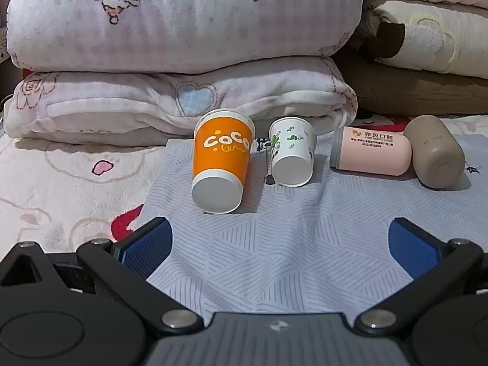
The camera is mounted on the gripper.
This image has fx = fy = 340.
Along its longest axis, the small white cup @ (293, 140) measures 0.098 m.
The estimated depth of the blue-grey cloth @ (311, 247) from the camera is 0.346 m.
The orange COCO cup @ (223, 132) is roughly 0.067 m across.
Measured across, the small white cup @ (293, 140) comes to 0.056 m.
